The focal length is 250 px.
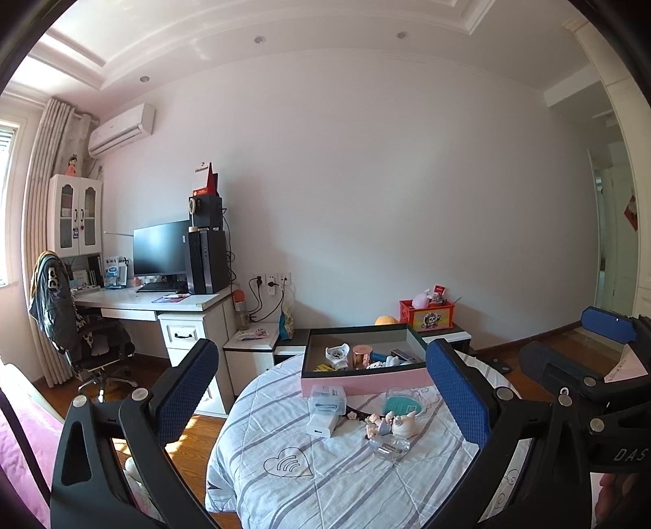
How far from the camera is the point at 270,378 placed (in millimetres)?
510

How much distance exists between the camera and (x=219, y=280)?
1.42 m

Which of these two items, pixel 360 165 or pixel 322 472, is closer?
pixel 322 472

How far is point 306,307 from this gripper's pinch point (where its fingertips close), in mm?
1548

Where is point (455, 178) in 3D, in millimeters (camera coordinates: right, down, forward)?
(986, -651, 1557)

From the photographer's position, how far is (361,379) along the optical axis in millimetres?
438

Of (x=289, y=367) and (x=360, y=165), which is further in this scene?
(x=360, y=165)

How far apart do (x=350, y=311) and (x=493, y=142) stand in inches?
71.48

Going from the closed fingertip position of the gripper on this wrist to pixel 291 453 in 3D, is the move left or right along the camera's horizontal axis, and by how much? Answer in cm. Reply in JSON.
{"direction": "left", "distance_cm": 4.2}

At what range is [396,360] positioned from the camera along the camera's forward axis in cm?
47.3

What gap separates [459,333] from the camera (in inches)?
52.97

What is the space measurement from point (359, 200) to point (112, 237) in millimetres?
2120

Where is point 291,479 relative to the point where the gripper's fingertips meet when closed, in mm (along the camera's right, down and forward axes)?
(-37, 239, 108)

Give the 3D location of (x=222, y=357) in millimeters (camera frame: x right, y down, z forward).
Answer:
(-555, 504, 1283)

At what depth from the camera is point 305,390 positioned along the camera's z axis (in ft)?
1.46

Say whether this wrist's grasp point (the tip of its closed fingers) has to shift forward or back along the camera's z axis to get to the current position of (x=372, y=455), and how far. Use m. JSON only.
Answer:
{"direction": "forward", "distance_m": 0.147}

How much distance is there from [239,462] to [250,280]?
1.43m

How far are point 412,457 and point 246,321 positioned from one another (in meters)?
1.46

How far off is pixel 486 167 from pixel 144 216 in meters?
2.75

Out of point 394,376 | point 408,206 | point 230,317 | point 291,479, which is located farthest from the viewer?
point 408,206

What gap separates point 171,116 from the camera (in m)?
1.55

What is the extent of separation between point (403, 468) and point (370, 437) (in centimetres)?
7.1

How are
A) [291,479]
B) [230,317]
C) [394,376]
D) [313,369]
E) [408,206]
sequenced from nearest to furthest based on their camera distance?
[291,479]
[394,376]
[313,369]
[230,317]
[408,206]

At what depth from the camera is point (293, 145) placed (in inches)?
61.53

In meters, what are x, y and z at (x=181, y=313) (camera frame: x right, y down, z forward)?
(-0.705, 0.232, 1.119)

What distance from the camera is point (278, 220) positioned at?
1.61 meters

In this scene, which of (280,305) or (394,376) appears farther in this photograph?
(280,305)
